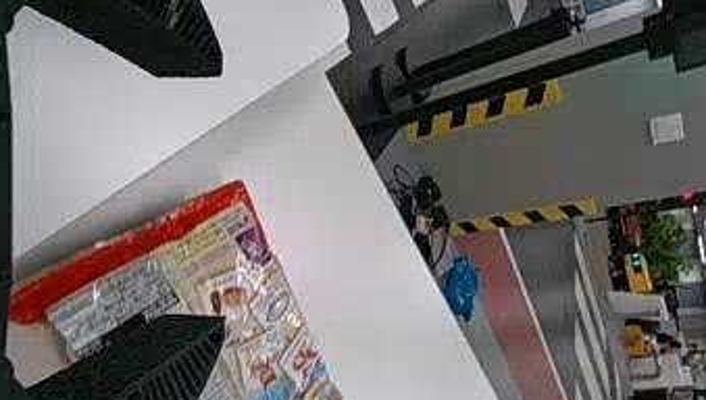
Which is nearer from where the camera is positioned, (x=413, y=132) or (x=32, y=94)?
(x=32, y=94)

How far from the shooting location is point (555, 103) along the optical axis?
1.97 m

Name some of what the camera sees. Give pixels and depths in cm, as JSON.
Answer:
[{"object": "side tabletop", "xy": [390, 330], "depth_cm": 54.2}]

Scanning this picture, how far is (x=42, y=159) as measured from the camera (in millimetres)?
246

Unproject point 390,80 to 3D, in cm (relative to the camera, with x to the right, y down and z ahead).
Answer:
(19.3, -60.5, 226.7)

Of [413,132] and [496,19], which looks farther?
[496,19]

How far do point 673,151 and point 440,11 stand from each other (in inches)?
79.14

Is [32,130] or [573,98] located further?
[573,98]

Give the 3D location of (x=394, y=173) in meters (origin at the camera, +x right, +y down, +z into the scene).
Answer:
(0.205, -0.126, 2.175)

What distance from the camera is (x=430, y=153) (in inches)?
92.83

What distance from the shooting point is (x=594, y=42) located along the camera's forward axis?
7.529ft

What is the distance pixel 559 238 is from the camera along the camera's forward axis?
543.1 centimetres

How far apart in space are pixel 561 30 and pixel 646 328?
8.95m

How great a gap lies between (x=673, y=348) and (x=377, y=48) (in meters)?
10.06

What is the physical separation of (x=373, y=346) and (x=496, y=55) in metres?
1.79

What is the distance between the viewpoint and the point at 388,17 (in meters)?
2.47

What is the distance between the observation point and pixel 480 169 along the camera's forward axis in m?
2.28

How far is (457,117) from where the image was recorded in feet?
7.19
